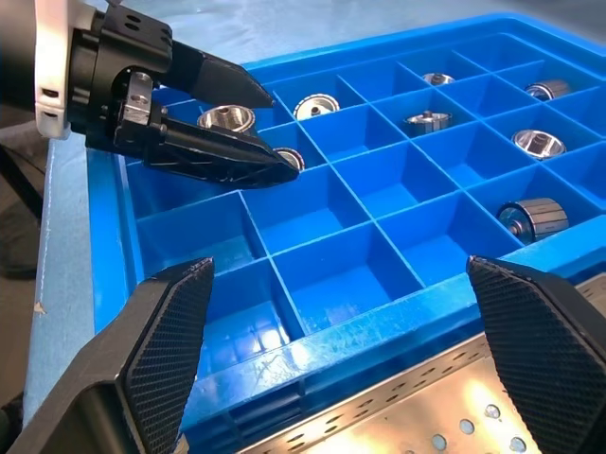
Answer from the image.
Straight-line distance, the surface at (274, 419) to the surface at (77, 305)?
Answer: From the surface at (274, 419) to the surface at (77, 305) it is 5.7 inches.
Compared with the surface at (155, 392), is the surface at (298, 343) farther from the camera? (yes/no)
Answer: yes
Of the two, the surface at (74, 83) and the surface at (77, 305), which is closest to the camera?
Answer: Of the surface at (74, 83) and the surface at (77, 305), the lower depth value goes to the surface at (74, 83).
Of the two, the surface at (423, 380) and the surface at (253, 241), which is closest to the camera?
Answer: Looking at the surface at (423, 380) and the surface at (253, 241), the camera sits closer to the surface at (423, 380).
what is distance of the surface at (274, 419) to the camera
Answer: The camera is separated from the surface at (274, 419) by 5.5 inches.
